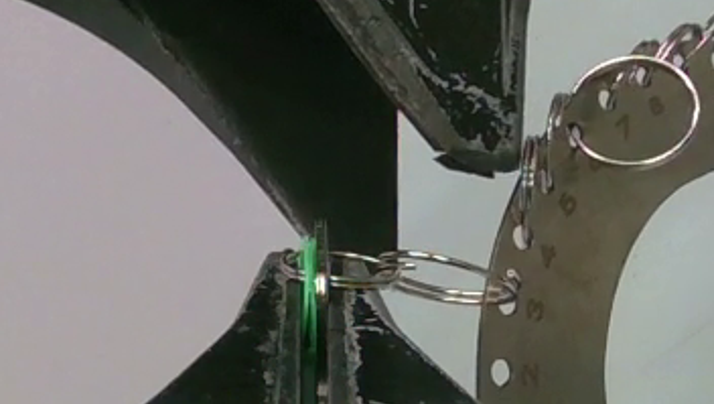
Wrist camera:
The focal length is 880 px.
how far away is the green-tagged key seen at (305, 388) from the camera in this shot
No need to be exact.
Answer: 91 mm
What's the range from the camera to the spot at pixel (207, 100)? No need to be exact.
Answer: 191 mm
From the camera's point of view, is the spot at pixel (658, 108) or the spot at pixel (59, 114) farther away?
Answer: the spot at pixel (59, 114)
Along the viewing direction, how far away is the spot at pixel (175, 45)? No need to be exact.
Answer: 193 mm
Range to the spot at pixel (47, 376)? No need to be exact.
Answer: 711 mm
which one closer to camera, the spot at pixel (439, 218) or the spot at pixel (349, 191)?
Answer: the spot at pixel (349, 191)
